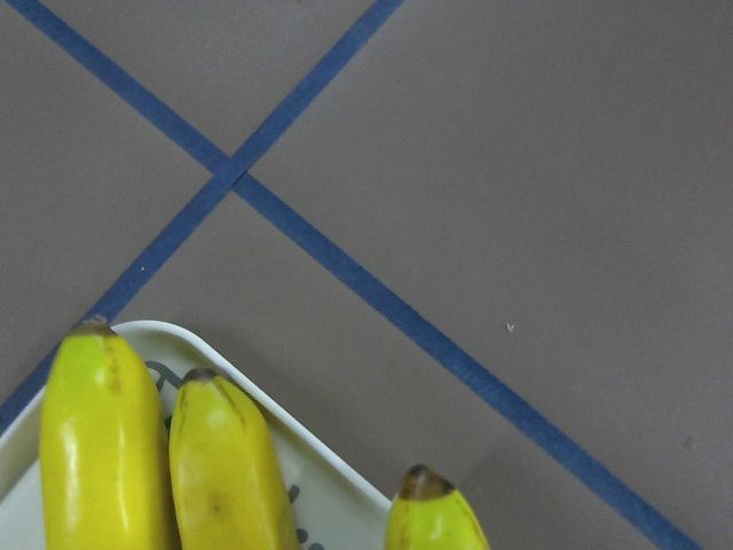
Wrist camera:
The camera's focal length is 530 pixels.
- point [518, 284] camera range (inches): 8.3
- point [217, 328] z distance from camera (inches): 8.2
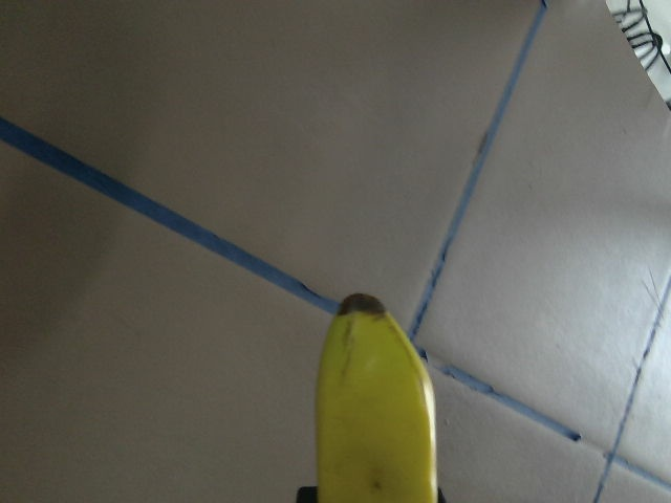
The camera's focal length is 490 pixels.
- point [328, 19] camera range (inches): 12.9
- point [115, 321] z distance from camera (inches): 10.9
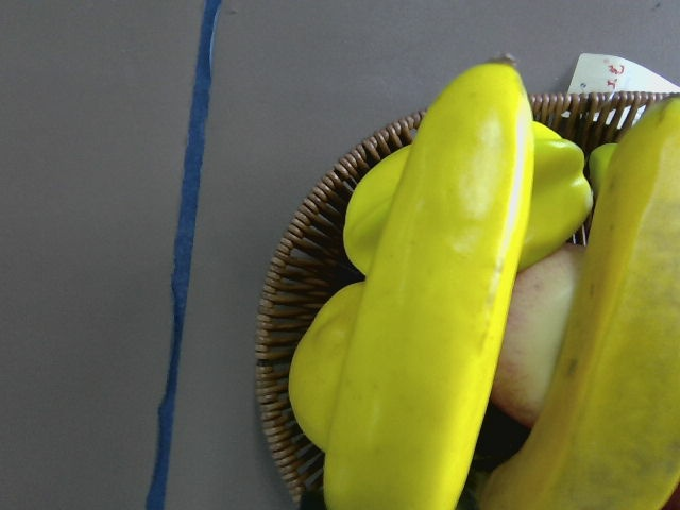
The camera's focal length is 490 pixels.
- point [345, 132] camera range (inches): 10.6
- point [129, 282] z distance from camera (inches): 10.5
